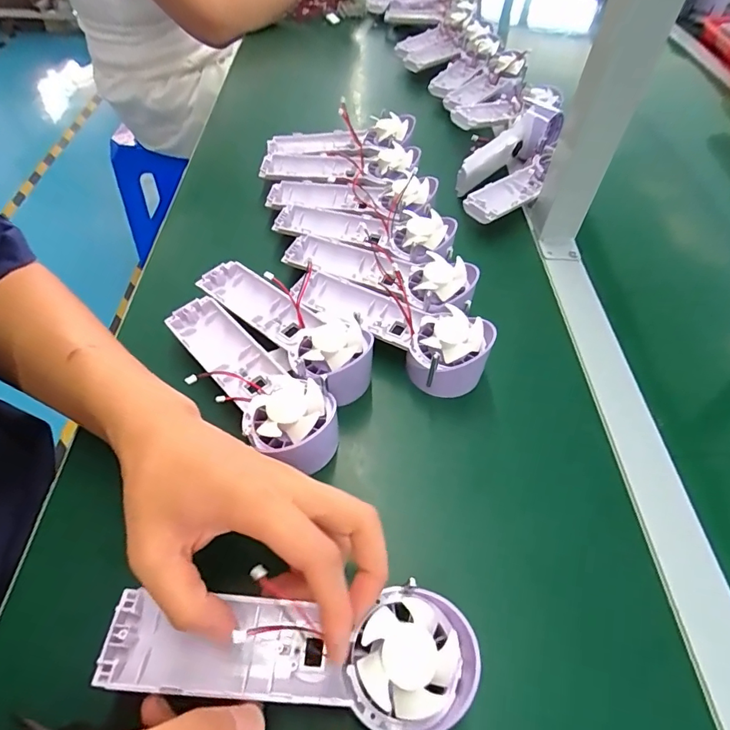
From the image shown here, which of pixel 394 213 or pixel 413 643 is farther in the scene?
pixel 394 213

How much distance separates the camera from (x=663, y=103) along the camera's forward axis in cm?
72.1

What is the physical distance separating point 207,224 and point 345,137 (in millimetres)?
787

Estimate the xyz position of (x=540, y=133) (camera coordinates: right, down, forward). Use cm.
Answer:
(20.6, -27.1, 53.3)

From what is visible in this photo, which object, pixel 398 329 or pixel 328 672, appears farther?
pixel 398 329

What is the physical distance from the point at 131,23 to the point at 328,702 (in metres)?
1.073

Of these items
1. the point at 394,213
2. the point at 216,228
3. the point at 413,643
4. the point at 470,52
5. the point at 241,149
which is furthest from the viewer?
the point at 216,228

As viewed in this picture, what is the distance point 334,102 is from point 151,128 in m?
0.437

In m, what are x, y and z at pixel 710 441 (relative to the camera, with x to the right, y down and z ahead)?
(0.635, 0.141, 0.830)

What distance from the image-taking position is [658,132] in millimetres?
800

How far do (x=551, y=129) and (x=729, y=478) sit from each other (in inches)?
27.63

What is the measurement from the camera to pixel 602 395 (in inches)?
14.13

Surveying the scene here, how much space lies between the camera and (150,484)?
228mm

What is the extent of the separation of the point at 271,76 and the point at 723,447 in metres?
1.093

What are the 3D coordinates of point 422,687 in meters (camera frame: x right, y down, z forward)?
(0.027, 0.149, 0.211)

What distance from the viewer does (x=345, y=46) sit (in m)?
0.863

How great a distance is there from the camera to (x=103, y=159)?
230.8 centimetres

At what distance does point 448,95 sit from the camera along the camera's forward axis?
61.1 centimetres

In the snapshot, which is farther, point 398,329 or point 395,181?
point 395,181

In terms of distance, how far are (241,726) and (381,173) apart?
0.470 m

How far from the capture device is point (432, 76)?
669 millimetres

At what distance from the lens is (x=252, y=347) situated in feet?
1.174

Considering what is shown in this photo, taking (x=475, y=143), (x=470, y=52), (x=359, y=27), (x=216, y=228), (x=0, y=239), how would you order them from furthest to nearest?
(x=216, y=228)
(x=359, y=27)
(x=470, y=52)
(x=475, y=143)
(x=0, y=239)
